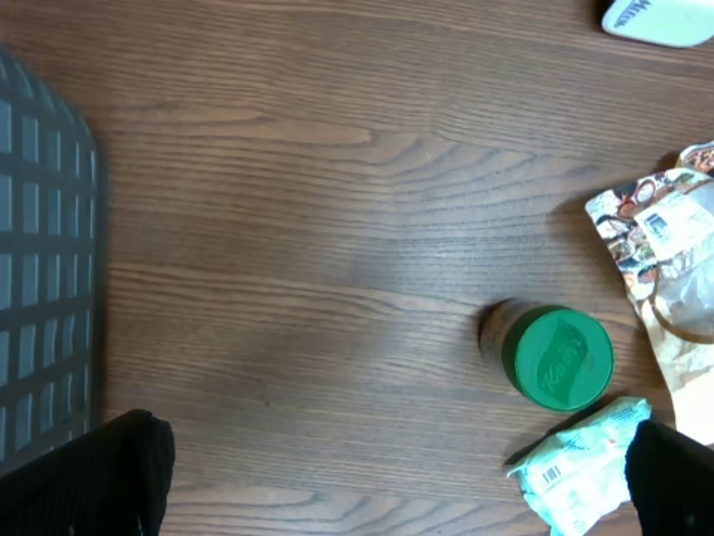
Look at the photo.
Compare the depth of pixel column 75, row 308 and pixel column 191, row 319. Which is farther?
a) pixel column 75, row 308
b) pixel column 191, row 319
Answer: b)
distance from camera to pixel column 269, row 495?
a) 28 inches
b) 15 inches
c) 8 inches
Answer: b)
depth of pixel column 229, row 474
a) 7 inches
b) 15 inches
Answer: b)
